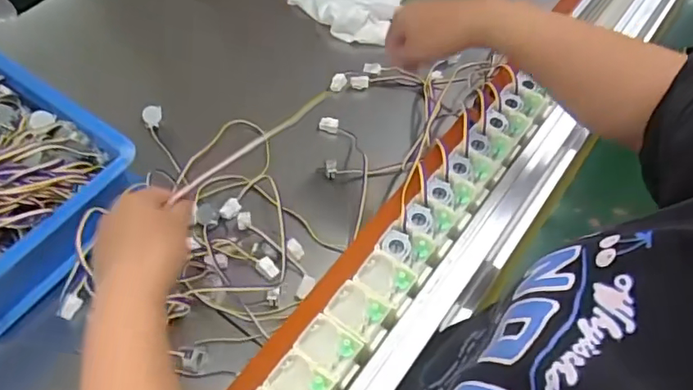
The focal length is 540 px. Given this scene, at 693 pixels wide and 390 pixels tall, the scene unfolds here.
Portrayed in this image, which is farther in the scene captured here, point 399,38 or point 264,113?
point 264,113

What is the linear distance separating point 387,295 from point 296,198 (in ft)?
1.043

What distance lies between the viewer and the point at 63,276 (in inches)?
23.45

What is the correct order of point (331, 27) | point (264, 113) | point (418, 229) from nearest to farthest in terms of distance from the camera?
1. point (418, 229)
2. point (331, 27)
3. point (264, 113)

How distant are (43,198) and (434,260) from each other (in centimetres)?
38.8

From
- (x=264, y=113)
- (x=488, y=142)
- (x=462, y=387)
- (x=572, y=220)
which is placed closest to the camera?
(x=462, y=387)

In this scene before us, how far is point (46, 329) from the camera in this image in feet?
2.033

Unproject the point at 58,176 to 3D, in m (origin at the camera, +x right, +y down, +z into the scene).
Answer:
(-0.291, -0.019, 0.545)

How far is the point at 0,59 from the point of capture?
638 mm

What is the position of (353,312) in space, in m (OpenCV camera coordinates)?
(0.006, 0.098, 0.452)

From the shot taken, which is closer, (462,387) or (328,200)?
(462,387)

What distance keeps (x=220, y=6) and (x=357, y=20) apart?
982mm

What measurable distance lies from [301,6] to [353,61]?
123 millimetres

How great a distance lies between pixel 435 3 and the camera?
50.2 cm

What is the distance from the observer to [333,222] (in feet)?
2.467

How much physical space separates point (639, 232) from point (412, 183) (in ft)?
0.792

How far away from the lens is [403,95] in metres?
0.780

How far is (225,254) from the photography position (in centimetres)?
59.8

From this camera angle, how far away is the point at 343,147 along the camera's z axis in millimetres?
745

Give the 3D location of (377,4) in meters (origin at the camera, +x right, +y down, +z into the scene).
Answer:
(0.047, -0.290, 0.821)

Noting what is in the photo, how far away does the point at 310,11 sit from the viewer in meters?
0.850

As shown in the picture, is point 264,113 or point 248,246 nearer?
point 248,246

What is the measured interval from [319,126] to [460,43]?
274 millimetres
